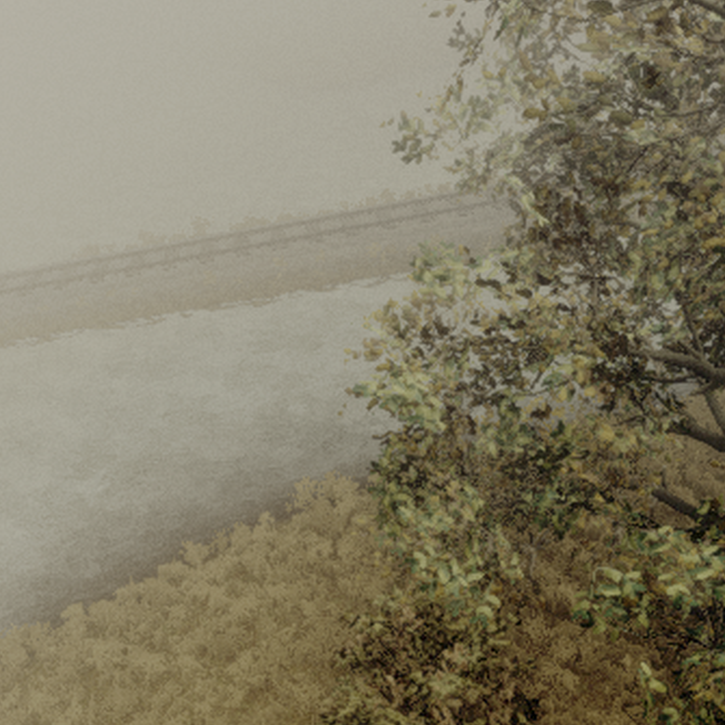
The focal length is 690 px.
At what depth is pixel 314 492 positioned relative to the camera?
15808 millimetres

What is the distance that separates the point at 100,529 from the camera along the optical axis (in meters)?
15.5

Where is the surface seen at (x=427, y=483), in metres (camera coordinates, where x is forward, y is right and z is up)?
(9.15, 0.84, -1.65)

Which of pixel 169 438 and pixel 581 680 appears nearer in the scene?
pixel 581 680

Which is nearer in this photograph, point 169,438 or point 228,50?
point 169,438

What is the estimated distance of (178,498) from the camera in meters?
16.1

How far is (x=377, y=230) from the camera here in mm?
27541

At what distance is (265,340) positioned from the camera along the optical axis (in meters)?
22.8

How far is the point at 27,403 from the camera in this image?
2113cm

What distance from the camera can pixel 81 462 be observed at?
18007 mm

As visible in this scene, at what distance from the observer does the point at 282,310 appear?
24.6m

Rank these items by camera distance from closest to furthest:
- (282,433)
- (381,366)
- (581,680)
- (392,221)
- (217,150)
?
(381,366)
(581,680)
(282,433)
(392,221)
(217,150)

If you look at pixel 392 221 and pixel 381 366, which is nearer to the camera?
pixel 381 366

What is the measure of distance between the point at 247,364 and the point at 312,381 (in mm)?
2536

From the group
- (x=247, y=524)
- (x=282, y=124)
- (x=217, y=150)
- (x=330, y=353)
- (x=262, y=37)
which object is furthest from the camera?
(x=262, y=37)

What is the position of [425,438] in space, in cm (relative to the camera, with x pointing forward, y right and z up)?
(945, 83, -107)
